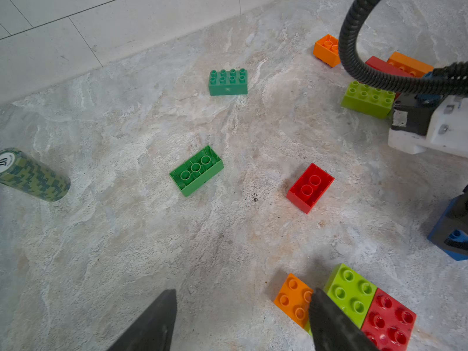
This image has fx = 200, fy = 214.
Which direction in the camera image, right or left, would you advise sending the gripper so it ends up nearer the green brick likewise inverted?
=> left
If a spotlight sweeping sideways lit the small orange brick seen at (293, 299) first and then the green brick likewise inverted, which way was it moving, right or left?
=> left
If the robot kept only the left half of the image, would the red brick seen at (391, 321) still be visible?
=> no
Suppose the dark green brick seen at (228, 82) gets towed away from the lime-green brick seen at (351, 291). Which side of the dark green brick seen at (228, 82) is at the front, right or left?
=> left
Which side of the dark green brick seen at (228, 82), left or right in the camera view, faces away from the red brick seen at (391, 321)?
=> left
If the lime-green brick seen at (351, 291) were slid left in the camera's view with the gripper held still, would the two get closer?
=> yes
